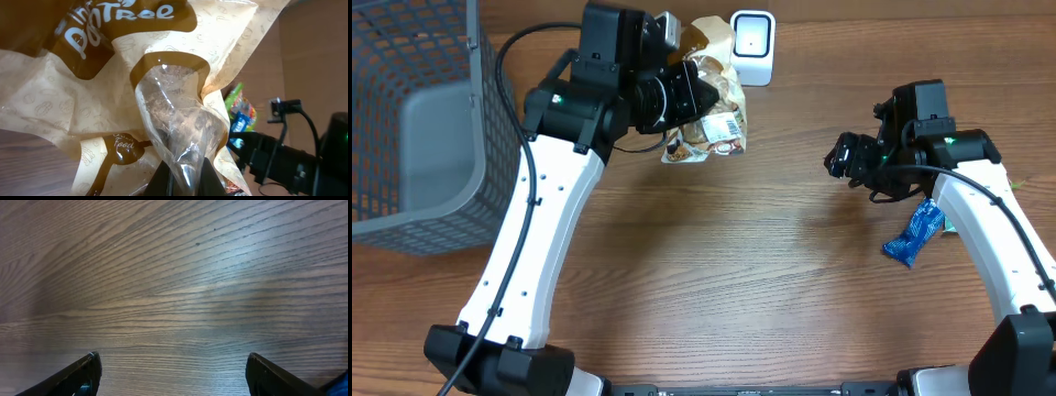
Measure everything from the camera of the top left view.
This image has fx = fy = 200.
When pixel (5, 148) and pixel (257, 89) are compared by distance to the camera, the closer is pixel (5, 148).
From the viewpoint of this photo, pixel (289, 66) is 90 cm away.
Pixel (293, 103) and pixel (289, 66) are 72 cm apart.
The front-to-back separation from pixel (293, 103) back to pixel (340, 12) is 47 cm.
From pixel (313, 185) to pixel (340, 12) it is 84 cm.
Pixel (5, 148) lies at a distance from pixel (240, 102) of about 56 cm.
